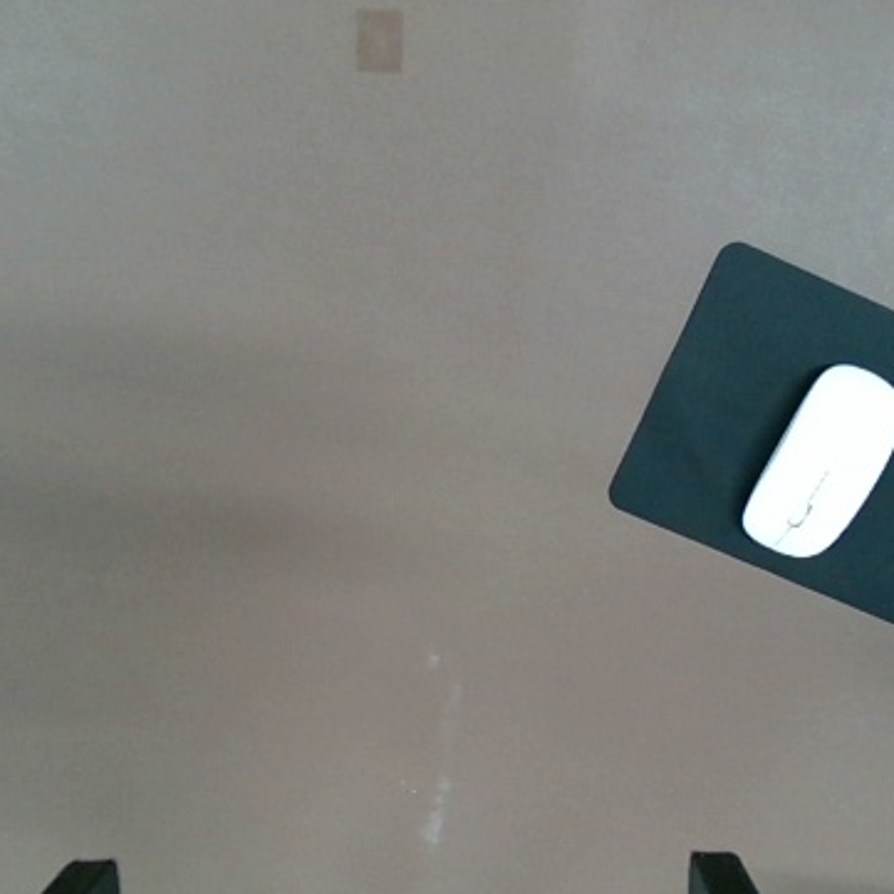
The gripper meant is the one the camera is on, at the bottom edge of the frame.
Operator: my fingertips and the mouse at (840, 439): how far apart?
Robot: Roughly 42.9cm
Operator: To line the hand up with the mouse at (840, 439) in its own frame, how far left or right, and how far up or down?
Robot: 21.2cm right, 6.9cm up
